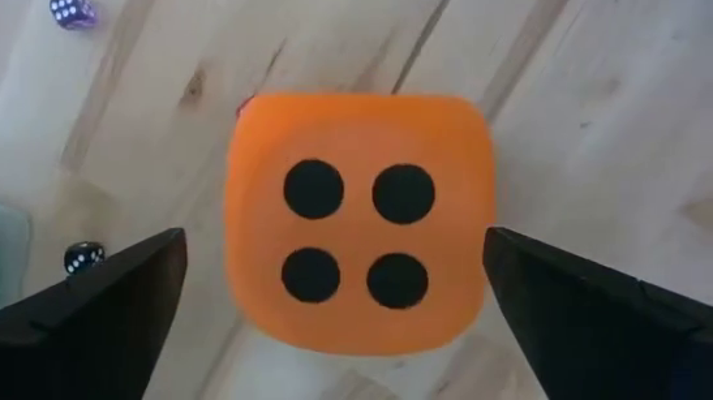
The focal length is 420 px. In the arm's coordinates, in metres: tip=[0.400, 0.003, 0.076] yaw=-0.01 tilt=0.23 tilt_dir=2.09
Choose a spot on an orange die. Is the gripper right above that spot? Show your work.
Orange die: pixel (361, 206)
Where the gripper would land: (339, 231)
Error right in the picture: about 0.006 m
Error up in the picture: about 0.008 m
Picture right, in the arm's axes = (cos(yaw), sin(yaw)) = (cos(-0.01), sin(-0.01)) = (1.000, -0.010)
Picture up, in the arm's axes = (-sin(yaw), cos(yaw)) = (0.010, 1.000)
Move = error right * picture right + error up * picture up = 0.006 * (1.000, -0.010) + 0.008 * (0.010, 1.000) = (0.006, 0.008) m
Goal = tip + move = (0.400, 0.003) + (0.006, 0.008) = (0.406, 0.011) m
Length of the move = sqrt(0.006^2 + 0.008^2) = 0.010 m
Lined up (within 0.02 m)? 0.010 < 0.02, so yes
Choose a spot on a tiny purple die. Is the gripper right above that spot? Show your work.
Tiny purple die: pixel (71, 8)
Where the gripper would land: (339, 231)
Error right in the picture: about -0.123 m
Error up in the picture: about 0.080 m
Picture right, in the arm's axes = (cos(yaw), sin(yaw)) = (cos(-0.01), sin(-0.01)) = (1.000, -0.010)
Picture up, in the arm's axes = (-sin(yaw), cos(yaw)) = (0.010, 1.000)
Move = error right * picture right + error up * picture up = -0.123 * (1.000, -0.010) + 0.080 * (0.010, 1.000) = (-0.122, 0.081) m
Goal = tip + move = (0.400, 0.003) + (-0.122, 0.081) = (0.278, 0.084) m
Length of the move = sqrt((-0.122)^2 + 0.081^2) = 0.146 m
Lined up (within 0.02 m)? 0.146 >= 0.02, so no
